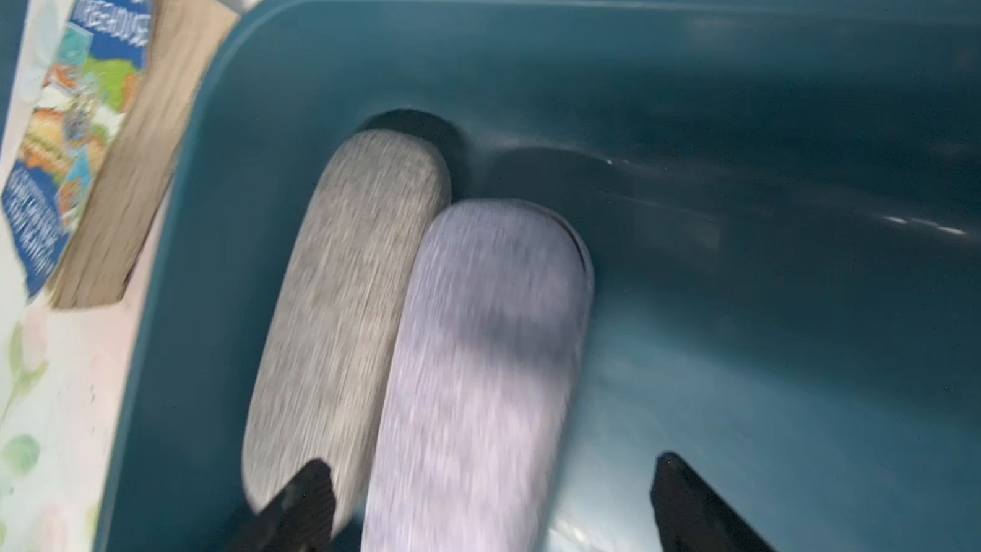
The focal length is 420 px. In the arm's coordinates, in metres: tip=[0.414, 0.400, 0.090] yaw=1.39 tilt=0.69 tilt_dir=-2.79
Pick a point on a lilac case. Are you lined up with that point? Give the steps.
Lilac case: pixel (480, 363)
Where the gripper would land if lowered vertically: (527, 420)
Gap right in the picture ~ -0.015 m
Gap up in the picture ~ 0.016 m
Picture right, in the arm's axes = (cos(yaw), sin(yaw)) = (cos(1.39), sin(1.39)) = (0.180, 0.984)
Picture up, in the arm's axes = (-sin(yaw), cos(yaw)) = (-0.984, 0.180)
Move = gap right * picture right + gap up * picture up = -0.015 * (0.180, 0.984) + 0.016 * (-0.984, 0.180) = (-0.018, -0.012) m
New position = tip + move = (0.414, 0.400) + (-0.018, -0.012) = (0.396, 0.388) m
Length of the move = sqrt((-0.018)**2 + (-0.012)**2) = 0.022 m
Lined up (within 0.02 m)? 0.022 >= 0.02, so no
